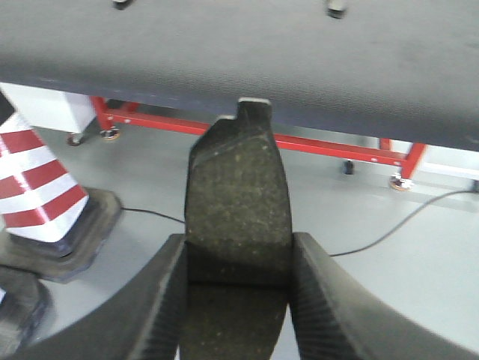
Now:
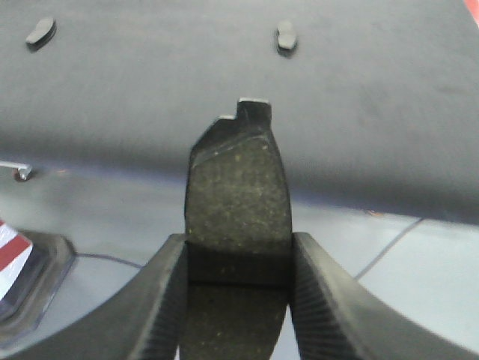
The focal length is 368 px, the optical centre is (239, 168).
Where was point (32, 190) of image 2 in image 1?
[83, 153]
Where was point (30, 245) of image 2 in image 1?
[86, 196]
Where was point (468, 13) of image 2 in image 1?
out of view
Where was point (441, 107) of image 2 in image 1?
[468, 59]
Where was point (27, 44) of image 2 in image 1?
[115, 3]
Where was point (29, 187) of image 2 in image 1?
[80, 151]
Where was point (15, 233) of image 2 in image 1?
[75, 182]
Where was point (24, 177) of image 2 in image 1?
[77, 141]
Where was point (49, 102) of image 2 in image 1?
[140, 46]
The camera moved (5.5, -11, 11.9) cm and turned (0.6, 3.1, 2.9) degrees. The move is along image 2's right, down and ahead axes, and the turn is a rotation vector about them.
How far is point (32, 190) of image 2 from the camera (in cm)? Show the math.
In image 1: (83, 153)
Lens distortion: small
With the camera's turn undone = (83, 153) rotated by (-0.6, -3.1, -2.9) degrees = (59, 165)
Disparity in x = 59 - 32 = 27 px
Pixels from centre = 59 - 239 = -180 px
Depth = (focal length × move right - pixels from centre × move ahead) / disparity = (368 × 5.5 - (-180) × 11.9) / 27 = (2024 - (-2142)) / 27 = 4166 / 27 = 154.3 cm
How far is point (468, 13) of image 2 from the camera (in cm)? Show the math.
In image 1: out of view, so can't triangulate
Estimated depth ≈ 74.7 cm
